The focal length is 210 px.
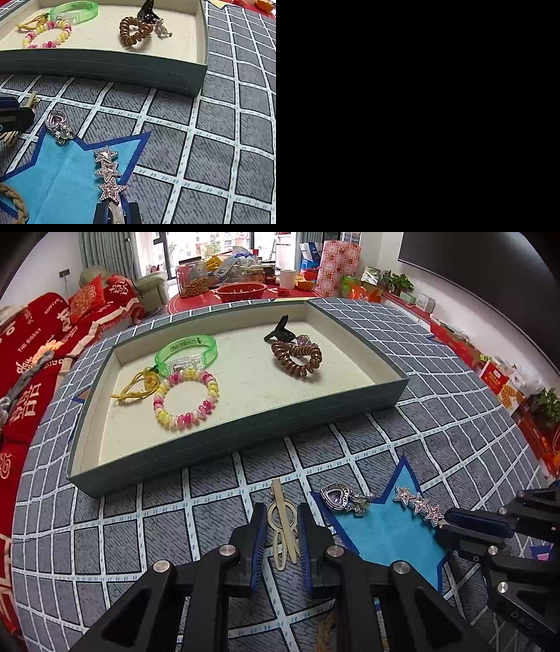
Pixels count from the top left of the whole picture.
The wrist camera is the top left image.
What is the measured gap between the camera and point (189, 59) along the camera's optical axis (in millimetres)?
227

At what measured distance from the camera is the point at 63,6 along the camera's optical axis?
310mm

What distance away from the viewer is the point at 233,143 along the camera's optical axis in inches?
6.15

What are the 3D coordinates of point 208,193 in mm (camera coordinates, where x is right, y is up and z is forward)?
(48, -52, 129)

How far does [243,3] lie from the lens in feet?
2.441

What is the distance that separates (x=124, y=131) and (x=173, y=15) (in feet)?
0.761

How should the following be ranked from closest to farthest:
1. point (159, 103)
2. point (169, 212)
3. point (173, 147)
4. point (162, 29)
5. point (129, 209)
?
point (129, 209) < point (169, 212) < point (173, 147) < point (159, 103) < point (162, 29)

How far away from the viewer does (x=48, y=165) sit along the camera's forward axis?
139 mm

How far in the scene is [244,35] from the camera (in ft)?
0.961

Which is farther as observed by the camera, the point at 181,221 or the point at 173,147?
the point at 173,147

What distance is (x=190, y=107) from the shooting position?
0.179m

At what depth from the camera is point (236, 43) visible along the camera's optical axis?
0.268m

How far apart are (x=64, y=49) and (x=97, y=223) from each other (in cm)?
14.7

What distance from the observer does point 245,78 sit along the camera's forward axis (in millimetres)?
216

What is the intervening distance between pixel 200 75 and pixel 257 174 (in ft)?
0.290

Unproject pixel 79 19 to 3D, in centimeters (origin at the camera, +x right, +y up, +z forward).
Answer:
(-7.7, 13.5, 27.7)

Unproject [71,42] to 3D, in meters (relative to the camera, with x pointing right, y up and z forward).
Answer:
(-0.078, 0.088, 0.243)

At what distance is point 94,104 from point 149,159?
0.067 m

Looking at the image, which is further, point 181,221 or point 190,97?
point 190,97

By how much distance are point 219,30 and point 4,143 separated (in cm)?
30.9

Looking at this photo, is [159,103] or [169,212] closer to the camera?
[169,212]

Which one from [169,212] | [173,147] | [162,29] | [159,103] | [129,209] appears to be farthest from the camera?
[162,29]

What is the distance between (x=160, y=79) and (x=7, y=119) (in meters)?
0.126
